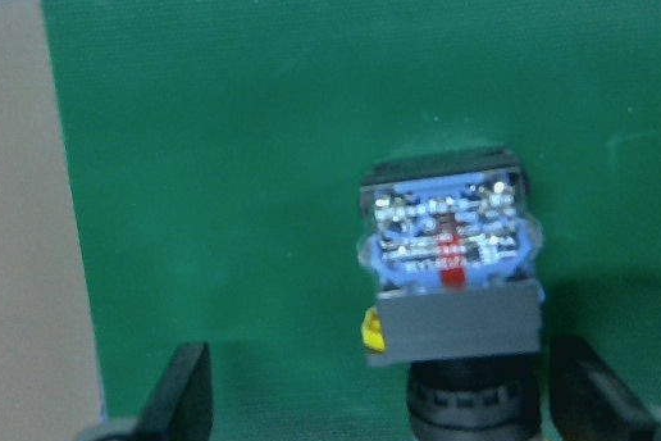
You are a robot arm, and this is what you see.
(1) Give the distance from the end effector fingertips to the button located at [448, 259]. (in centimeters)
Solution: 4.9 centimetres.
